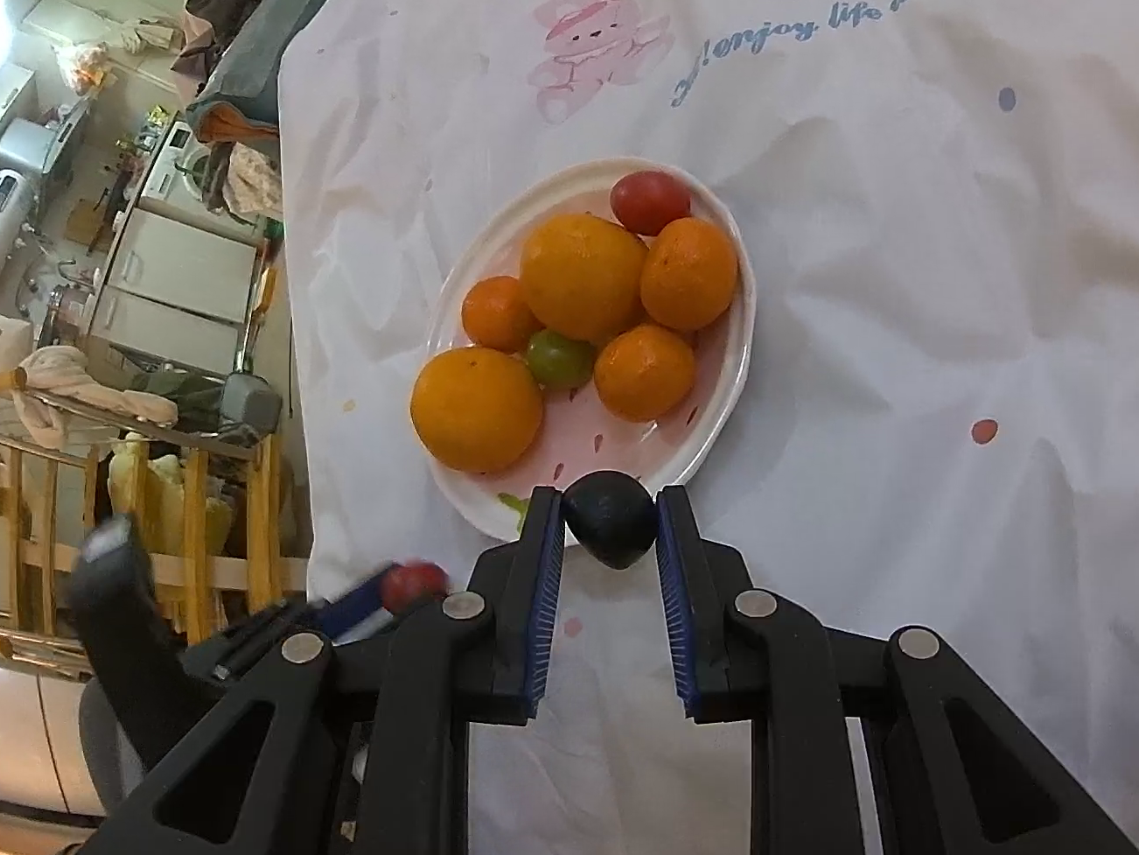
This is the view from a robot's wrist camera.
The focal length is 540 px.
In the real world, how wide is the small dark fruit at [611, 520]?
=> 2.3 centimeters
The small dark fruit at [611, 520] is how far from the camera?
=> 11.8 centimeters
How far do you reckon the white cloth at [981, 223] is from the small dark fruit at [611, 520]?
=> 17.3 centimeters
